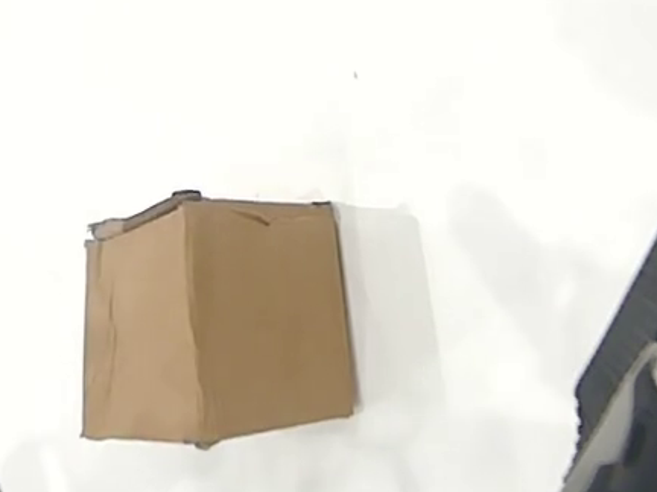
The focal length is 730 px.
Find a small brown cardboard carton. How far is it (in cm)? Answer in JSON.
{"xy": [216, 328], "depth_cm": 26.2}
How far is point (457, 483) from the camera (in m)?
0.256
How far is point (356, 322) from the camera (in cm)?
29.7
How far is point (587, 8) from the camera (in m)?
0.244
